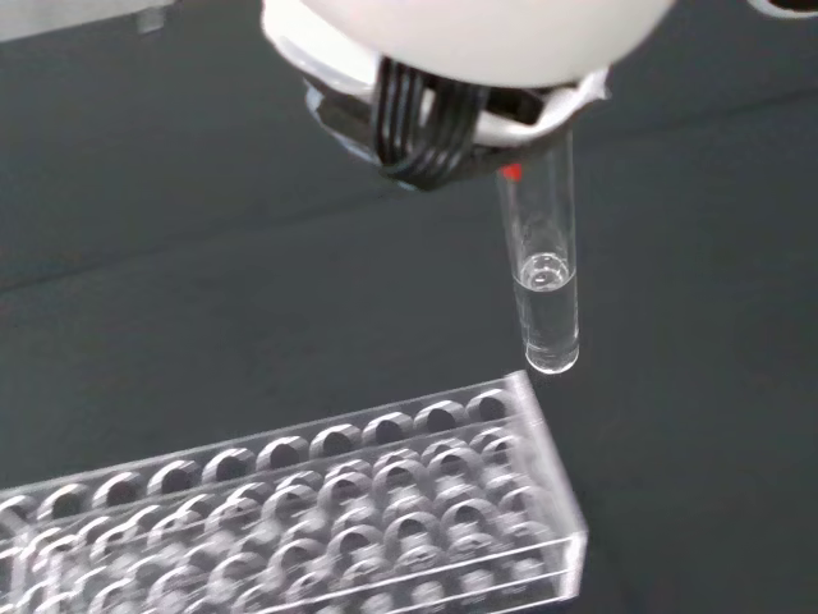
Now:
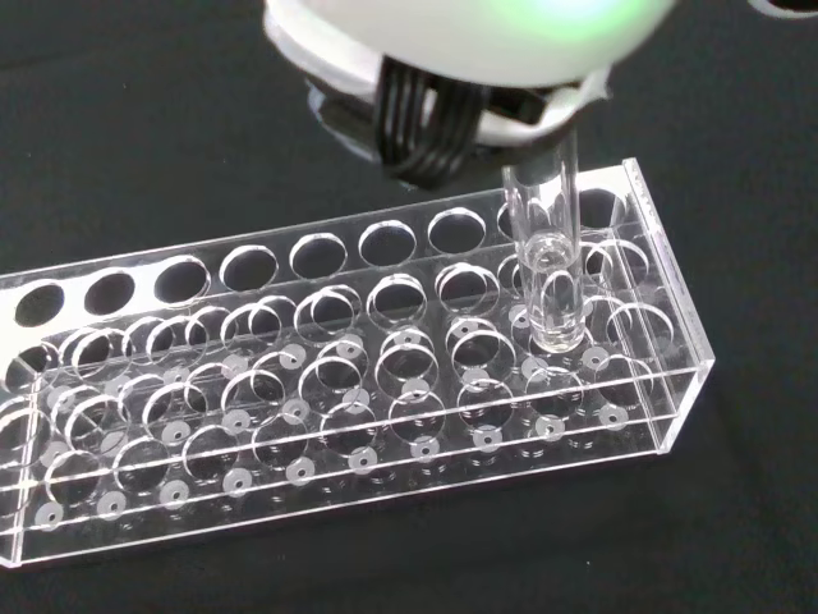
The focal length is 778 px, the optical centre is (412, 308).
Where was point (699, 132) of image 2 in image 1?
[590, 326]
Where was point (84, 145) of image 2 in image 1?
[92, 352]
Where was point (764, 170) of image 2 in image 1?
[641, 357]
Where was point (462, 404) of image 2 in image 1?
[402, 574]
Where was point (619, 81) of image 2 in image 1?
hidden
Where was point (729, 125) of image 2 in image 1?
[613, 320]
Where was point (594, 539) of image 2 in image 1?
out of view
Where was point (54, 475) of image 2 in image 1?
out of view
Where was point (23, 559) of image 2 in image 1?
out of view
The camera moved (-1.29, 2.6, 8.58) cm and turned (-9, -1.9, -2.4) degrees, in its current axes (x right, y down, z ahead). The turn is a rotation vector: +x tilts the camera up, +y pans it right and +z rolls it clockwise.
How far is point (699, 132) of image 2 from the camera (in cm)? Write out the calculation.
Same point in image 1: (590, 326)
Lens distortion: small
Without the rotation = (590, 326) rotated by (9, 1.9, 2.4) degrees = (621, 211)
Parallax in y = 211 - 132 = 79 px
Pixels from centre = 211 - 308 = -97 px
Depth = (focal length × move down - pixels from centre × move ahead) / parallax = (778 × 2.6 - (-97) × 8.58) / 79 = (2022.8 - (-832.26)) / 79 = 2855.06 / 79 = 36.1 cm
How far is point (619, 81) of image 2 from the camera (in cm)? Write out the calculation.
Same point in image 1: hidden, so can't triangulate
Depth ≈ 38.9 cm
